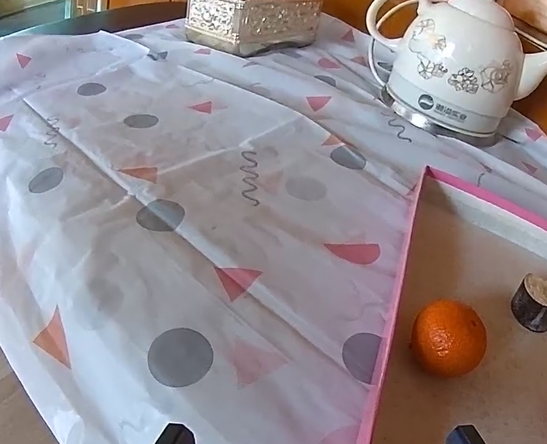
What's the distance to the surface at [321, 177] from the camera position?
0.325 meters.
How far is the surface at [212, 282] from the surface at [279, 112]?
0.220 meters.
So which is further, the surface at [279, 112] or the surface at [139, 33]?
The surface at [139, 33].
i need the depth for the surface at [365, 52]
0.606 meters.
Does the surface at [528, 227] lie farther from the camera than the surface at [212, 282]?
Yes.
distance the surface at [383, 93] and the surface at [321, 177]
0.237 meters.
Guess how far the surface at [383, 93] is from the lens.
0.498 meters.
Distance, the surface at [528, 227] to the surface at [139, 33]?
0.591 meters.
